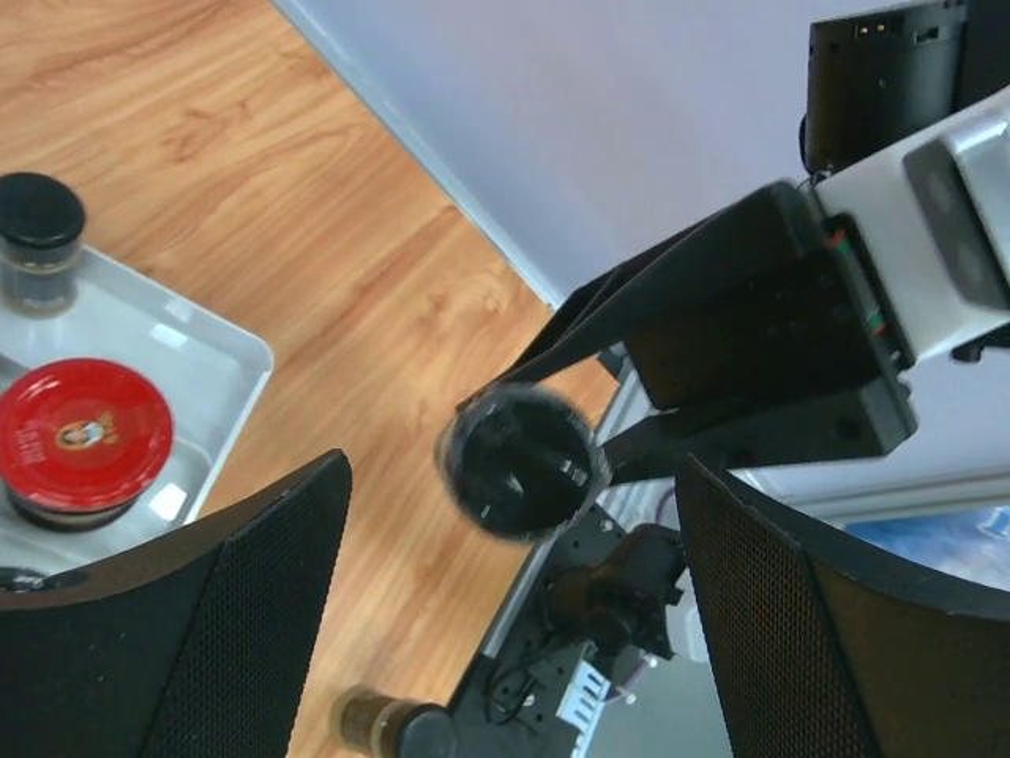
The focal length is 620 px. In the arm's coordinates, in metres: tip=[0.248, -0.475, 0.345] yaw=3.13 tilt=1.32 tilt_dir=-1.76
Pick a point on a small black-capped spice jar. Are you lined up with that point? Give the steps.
Small black-capped spice jar: at (43, 217)
Where the gripper would land if lowered straight down: (492, 475)
Offset right in the picture ≈ -0.136 m
Offset up in the picture ≈ 0.152 m
Picture right, in the arm's axes = (cos(yaw), sin(yaw)) = (cos(3.13), sin(3.13)) = (-1.000, 0.012)
Picture up, in the arm's axes = (-sin(yaw), cos(yaw)) = (-0.012, -1.000)
Move = offset right · picture right + offset up · picture up = -0.136 · (-1.000, 0.012) + 0.152 · (-0.012, -1.000) = (0.134, -0.154) m
New position = tip + move = (0.248, -0.475) + (0.134, -0.154) = (0.382, -0.629) m
Length of the move = √(0.134² + (-0.154)²) = 0.204 m
Lined up (within 0.02 m)? 0.204 ≥ 0.02, so no
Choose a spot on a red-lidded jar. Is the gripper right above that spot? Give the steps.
Red-lidded jar: at (86, 425)
Where the gripper would land if lowered straight down: (492, 475)
Offset right in the picture ≈ -0.094 m
Offset up in the picture ≈ 0.044 m
Picture right, in the arm's axes = (cos(yaw), sin(yaw)) = (cos(3.13), sin(3.13)) = (-1.000, 0.012)
Picture up, in the arm's axes = (-sin(yaw), cos(yaw)) = (-0.012, -1.000)
Move = offset right · picture right + offset up · picture up = -0.094 · (-1.000, 0.012) + 0.044 · (-0.012, -1.000) = (0.093, -0.045) m
New position = tip + move = (0.248, -0.475) + (0.093, -0.045) = (0.341, -0.520) m
Length of the move = √(0.093² + (-0.045)²) = 0.103 m
Lined up (within 0.02 m)? 0.103 ≥ 0.02, so no
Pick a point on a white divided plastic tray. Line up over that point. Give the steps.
White divided plastic tray: at (209, 367)
Where the gripper would land if lowered straight down: (492, 475)
Offset right in the picture ≈ -0.039 m
Offset up in the picture ≈ 0.136 m
Picture right, in the arm's axes = (cos(yaw), sin(yaw)) = (cos(3.13), sin(3.13)) = (-1.000, 0.012)
Picture up, in the arm's axes = (-sin(yaw), cos(yaw)) = (-0.012, -1.000)
Move = offset right · picture right + offset up · picture up = -0.039 · (-1.000, 0.012) + 0.136 · (-0.012, -1.000) = (0.037, -0.136) m
New position = tip + move = (0.248, -0.475) + (0.037, -0.136) = (0.285, -0.611) m
Length of the move = √(0.037² + (-0.136)²) = 0.141 m
Lined up before moving (within 0.02 m)? 0.141 ≥ 0.02, so no
